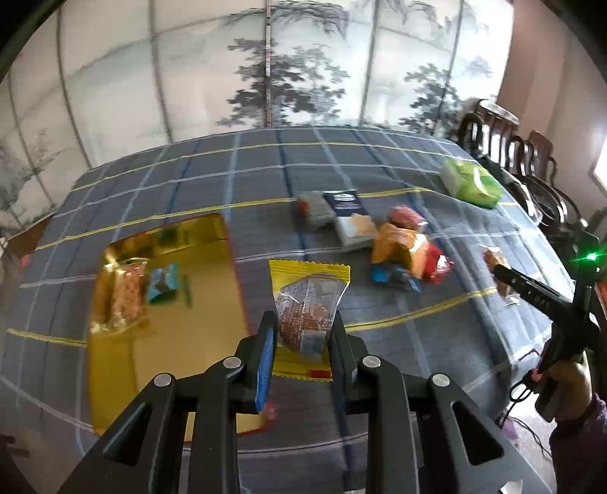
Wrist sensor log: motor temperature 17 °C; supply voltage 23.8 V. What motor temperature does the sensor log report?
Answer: 17 °C
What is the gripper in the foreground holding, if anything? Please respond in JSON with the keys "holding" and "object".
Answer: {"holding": true, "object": "yellow and clear plastic packet"}
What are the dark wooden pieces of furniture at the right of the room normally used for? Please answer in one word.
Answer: Sitting
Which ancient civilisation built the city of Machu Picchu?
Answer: Machu Picchu was built by the Inca civilisation.
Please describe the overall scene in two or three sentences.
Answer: A table with a dark plaid covering holds a shiny golden tray and a number of wrapped packets. Black gripper jaws occupy the foreground, and a person's hand holds another black device at the right. Behind the table are pale panels decorated with trees, and dark wooden chairs stand to one side.
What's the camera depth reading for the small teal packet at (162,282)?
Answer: 22.9 cm
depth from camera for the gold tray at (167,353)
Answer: 20.5 cm
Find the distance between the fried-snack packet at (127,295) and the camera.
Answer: 22.0 cm
